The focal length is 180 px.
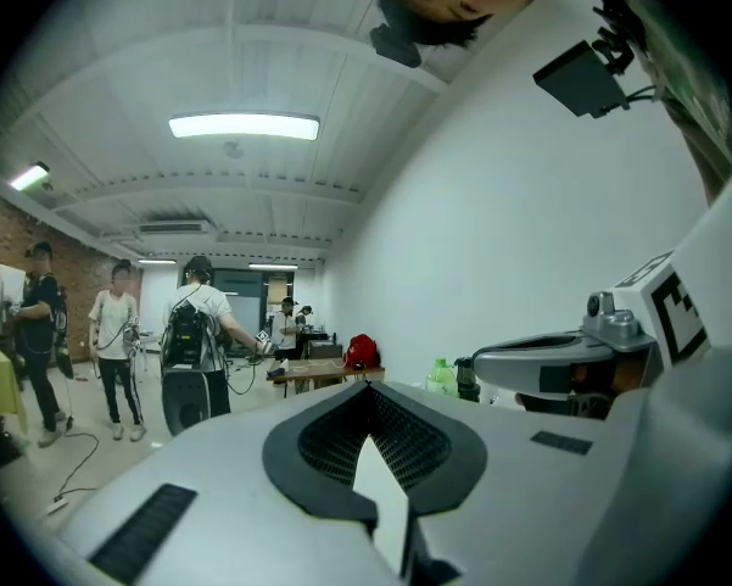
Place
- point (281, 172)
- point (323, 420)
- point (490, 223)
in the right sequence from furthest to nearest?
point (281, 172) → point (490, 223) → point (323, 420)

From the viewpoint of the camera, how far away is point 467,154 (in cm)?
83.1

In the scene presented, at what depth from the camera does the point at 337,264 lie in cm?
343.6

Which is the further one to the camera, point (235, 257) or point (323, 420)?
point (235, 257)

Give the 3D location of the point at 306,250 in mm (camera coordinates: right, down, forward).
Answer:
(-1476, -1060, 4381)

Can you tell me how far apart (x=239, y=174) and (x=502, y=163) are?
2.690 meters

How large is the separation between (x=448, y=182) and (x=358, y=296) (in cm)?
165.3

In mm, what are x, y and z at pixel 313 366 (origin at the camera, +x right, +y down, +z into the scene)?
(-488, 683, 1613)

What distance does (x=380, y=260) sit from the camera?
182.9 centimetres

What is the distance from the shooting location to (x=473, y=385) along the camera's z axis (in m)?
0.530

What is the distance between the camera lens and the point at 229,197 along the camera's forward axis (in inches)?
87.38

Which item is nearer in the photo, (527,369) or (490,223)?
(527,369)

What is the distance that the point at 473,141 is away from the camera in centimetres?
77.7

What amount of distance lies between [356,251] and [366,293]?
2.420ft

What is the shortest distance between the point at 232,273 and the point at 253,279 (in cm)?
58.8

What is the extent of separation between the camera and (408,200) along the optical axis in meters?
1.398

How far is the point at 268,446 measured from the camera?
45 mm

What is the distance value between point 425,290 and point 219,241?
4095 millimetres

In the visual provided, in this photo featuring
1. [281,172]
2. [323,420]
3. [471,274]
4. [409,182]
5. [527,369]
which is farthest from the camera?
[281,172]

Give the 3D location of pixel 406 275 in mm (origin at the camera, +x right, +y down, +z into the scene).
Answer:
(312, -133, 1405)

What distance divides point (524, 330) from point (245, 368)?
4671mm

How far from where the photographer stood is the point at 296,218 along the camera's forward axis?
3103 millimetres

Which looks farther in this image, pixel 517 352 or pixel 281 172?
pixel 281 172
